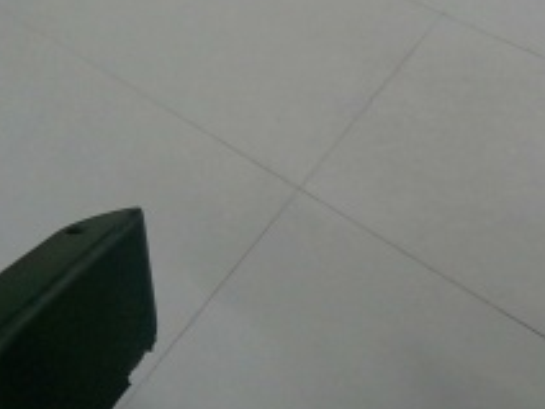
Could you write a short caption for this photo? A dark gripper part reaches over a pale surface crossed by thin lines.
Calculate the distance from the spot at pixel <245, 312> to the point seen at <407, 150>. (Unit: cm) Roughly 7.7 centimetres
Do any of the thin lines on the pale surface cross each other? Yes, two of the thin lines cross near the middle of the view.
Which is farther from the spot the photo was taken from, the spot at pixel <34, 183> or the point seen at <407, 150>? The spot at pixel <34, 183>
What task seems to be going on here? No clear task; nothing is being handled
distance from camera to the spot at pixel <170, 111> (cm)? Roughly 22.2 centimetres
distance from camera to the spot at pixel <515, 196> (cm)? Roughly 17.3 centimetres
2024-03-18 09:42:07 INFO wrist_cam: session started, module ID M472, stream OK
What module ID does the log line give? M472
